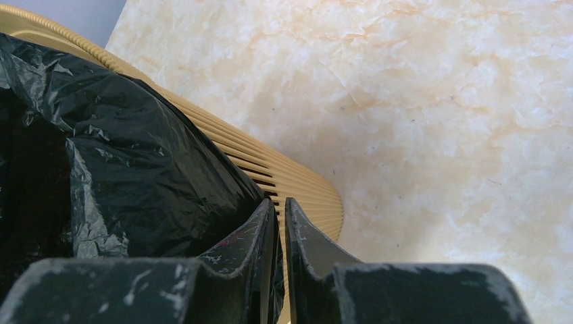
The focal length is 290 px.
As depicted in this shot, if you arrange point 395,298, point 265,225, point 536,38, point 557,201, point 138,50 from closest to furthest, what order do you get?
point 395,298
point 265,225
point 557,201
point 536,38
point 138,50

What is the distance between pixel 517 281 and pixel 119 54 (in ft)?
2.42

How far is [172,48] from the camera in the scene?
0.53 metres

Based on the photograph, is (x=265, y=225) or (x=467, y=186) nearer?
(x=265, y=225)

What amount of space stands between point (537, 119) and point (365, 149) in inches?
6.76

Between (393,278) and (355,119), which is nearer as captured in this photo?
(393,278)

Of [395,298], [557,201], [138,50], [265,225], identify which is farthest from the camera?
[138,50]

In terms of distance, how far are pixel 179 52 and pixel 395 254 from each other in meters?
0.48

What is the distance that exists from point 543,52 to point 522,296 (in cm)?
24.5

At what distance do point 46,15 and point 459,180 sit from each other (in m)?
0.78

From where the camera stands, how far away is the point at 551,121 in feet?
0.94

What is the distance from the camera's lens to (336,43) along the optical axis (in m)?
0.40

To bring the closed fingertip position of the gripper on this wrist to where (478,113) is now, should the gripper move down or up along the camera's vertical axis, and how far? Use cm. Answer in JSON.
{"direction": "up", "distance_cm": 7.6}

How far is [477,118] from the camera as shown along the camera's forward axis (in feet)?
1.03

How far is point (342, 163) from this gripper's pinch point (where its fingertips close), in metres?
0.23

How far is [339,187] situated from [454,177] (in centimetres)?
12.7

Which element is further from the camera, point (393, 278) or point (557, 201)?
point (557, 201)

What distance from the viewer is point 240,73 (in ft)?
1.50

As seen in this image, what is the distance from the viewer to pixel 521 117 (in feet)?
0.97

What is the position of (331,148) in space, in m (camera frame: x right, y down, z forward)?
(0.057, -0.020, 0.377)

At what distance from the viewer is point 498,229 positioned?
29.1cm

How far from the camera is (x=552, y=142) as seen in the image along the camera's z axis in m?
0.28

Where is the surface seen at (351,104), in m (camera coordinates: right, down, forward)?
(0.082, -0.076, 0.374)

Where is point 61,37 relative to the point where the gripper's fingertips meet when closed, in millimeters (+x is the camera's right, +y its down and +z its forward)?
(-120, -90, 10)

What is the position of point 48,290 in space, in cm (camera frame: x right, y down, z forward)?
(-2.6, 1.4, 3.1)

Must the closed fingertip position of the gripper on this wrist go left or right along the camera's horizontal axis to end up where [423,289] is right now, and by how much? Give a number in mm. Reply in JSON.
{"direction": "right", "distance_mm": 19}

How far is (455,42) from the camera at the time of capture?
33.3 cm
